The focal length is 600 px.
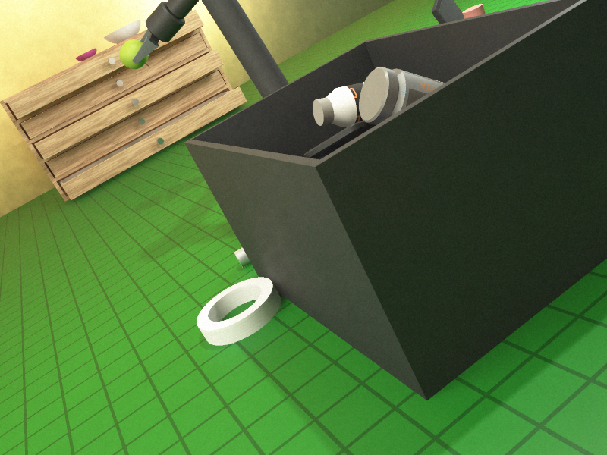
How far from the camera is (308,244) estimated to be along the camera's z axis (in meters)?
0.54

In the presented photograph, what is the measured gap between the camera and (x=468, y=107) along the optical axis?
0.46 m

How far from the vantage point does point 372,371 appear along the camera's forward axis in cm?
56.0

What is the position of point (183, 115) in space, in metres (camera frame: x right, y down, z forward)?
(-0.501, -0.466, 2.510)

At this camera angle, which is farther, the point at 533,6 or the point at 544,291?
the point at 533,6

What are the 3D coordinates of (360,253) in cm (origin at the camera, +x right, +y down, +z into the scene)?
(4.2, 1.9, 44.4)

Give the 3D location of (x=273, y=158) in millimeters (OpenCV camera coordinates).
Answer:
(-24, -56, 490)

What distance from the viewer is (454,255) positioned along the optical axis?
1.574 feet

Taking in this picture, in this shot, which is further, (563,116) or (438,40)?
(438,40)

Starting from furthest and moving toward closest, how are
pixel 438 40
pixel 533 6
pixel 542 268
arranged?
1. pixel 438 40
2. pixel 533 6
3. pixel 542 268

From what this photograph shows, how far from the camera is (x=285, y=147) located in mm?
825

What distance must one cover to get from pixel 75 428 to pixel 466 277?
501 millimetres

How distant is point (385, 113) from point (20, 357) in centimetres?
76.8

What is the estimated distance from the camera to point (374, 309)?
1.572 feet

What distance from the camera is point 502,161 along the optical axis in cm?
48.3

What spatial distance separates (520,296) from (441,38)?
0.34m

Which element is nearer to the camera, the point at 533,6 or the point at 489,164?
the point at 489,164

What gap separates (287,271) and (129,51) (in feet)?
2.66

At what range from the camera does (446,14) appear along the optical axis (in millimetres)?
1047

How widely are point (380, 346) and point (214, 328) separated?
0.27 m

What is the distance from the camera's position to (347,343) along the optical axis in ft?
2.03

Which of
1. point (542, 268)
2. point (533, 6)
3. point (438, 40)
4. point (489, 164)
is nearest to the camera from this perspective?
point (489, 164)

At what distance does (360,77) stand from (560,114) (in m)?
0.40
